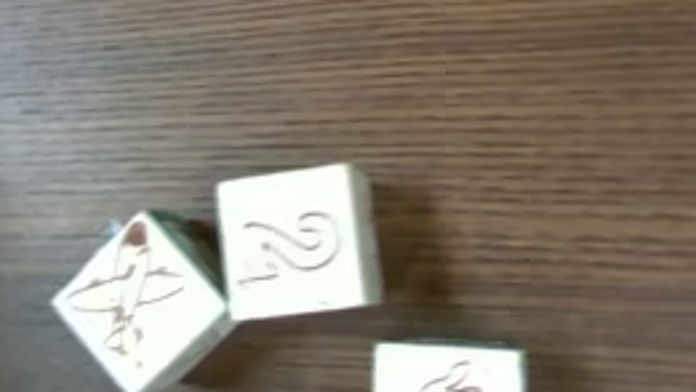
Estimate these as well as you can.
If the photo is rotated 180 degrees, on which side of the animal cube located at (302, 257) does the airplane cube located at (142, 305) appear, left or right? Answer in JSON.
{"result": "right"}
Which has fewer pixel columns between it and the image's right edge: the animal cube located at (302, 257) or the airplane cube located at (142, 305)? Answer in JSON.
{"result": "the animal cube"}
